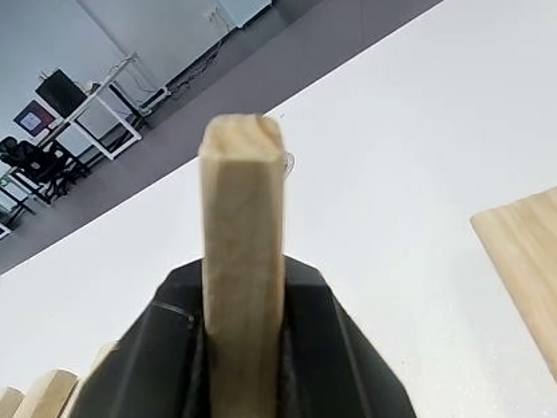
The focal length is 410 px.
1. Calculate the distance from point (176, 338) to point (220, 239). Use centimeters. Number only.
1.7
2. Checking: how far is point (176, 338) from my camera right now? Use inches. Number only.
2.4
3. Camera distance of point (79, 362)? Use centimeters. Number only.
29.8
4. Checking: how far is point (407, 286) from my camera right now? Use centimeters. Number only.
18.6
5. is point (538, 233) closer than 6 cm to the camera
no
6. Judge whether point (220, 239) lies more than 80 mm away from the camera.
no
